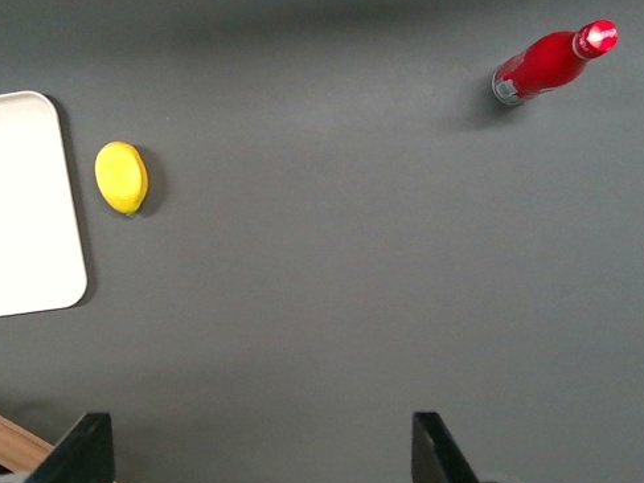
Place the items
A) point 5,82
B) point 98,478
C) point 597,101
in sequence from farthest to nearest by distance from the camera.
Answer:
point 597,101
point 5,82
point 98,478

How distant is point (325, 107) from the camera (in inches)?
24.63

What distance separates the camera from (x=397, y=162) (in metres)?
0.637

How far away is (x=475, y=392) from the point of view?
26.41 inches

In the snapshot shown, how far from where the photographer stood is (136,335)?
63.9 centimetres

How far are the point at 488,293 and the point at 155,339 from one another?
42.9 cm

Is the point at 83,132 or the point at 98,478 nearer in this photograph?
the point at 98,478

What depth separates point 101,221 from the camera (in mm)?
622

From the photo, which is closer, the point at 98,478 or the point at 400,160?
the point at 98,478

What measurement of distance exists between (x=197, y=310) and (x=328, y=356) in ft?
0.583

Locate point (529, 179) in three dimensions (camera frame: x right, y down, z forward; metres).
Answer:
(0.257, -0.077, 0.648)

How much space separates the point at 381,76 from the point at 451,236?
21.5 cm

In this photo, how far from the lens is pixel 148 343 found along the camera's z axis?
64.1 centimetres

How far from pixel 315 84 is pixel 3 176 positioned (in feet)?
1.326

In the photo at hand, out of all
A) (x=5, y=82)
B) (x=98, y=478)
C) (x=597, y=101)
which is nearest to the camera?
(x=98, y=478)

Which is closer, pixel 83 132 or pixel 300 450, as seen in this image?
pixel 83 132

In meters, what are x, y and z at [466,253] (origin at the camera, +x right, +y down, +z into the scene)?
(0.180, 0.015, 0.652)

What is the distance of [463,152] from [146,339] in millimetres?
464

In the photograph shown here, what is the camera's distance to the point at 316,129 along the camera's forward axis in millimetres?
627

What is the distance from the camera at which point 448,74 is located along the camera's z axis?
630 millimetres

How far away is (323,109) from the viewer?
62.5 centimetres

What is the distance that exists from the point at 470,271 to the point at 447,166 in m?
0.136

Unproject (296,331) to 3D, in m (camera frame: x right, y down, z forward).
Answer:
(-0.033, 0.115, 0.650)
